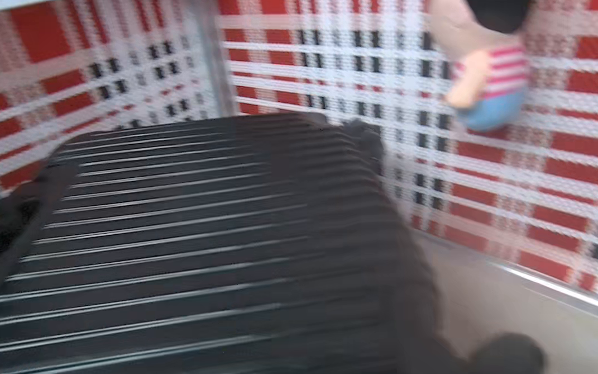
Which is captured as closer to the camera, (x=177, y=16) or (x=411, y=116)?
(x=411, y=116)

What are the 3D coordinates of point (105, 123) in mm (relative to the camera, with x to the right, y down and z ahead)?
(-350, -102, 687)

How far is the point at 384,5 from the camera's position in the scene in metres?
0.53

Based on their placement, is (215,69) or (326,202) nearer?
(326,202)

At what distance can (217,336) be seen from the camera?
195mm

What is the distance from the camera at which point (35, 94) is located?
0.59 meters

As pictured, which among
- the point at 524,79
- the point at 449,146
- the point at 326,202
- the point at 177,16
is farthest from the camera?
the point at 177,16

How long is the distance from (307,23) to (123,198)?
428 millimetres

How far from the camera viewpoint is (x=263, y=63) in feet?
2.35

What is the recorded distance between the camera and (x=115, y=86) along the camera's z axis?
0.69 metres

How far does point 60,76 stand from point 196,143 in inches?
14.52

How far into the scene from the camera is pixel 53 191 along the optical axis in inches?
12.69

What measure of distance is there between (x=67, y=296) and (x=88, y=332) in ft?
0.11

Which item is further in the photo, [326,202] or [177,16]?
[177,16]

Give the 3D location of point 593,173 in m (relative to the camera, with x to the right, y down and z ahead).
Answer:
(0.344, -0.012, 0.455)

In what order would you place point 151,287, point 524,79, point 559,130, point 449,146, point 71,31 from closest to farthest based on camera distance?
point 151,287 < point 524,79 < point 559,130 < point 449,146 < point 71,31

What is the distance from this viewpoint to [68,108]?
634mm

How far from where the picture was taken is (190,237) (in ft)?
0.84

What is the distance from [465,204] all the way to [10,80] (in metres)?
0.70

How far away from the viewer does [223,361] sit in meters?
0.19

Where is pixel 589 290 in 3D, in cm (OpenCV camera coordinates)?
(38.9, 13.2, 50.1)

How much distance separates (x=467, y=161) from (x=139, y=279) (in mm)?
477

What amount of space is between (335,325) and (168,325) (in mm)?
93
